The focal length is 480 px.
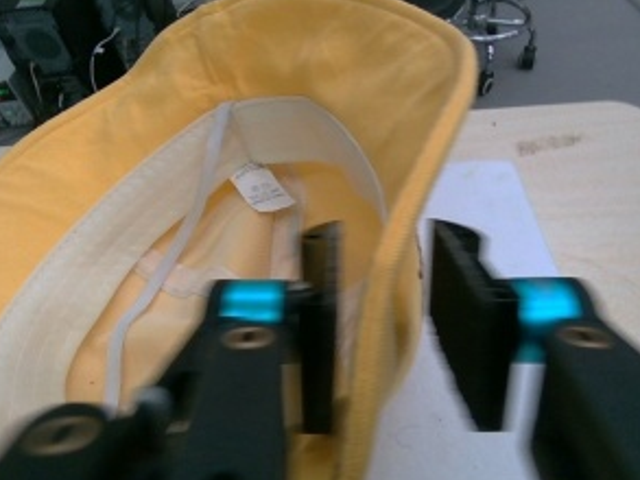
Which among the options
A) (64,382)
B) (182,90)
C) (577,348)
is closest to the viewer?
(577,348)

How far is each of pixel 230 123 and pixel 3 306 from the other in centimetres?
11.6

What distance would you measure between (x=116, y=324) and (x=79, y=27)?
138.4cm

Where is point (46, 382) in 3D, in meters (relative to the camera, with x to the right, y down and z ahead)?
(-0.104, 0.055, 0.183)

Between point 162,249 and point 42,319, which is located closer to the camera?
point 42,319

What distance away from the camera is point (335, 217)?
210 millimetres

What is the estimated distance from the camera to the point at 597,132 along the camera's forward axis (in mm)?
294

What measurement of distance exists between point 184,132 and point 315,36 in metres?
0.072

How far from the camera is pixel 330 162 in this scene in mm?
201

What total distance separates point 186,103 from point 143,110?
0.068 feet

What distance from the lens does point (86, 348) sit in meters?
0.195

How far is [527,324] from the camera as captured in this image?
0.245 ft

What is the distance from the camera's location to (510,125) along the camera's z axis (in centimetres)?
30.7

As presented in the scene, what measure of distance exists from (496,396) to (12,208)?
0.202m

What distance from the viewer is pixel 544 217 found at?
0.251 metres

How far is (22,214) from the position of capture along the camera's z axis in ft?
0.658

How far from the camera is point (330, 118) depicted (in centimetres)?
17.1

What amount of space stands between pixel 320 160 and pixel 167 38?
0.085m

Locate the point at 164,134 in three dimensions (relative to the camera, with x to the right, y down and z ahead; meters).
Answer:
(-0.068, -0.047, 0.212)

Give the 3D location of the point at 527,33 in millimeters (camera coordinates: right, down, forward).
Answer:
(724, -720, 1627)

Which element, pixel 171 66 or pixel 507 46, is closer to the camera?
pixel 171 66

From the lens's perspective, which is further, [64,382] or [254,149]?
[254,149]

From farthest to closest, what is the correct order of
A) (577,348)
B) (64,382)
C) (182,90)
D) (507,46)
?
(507,46) → (182,90) → (64,382) → (577,348)
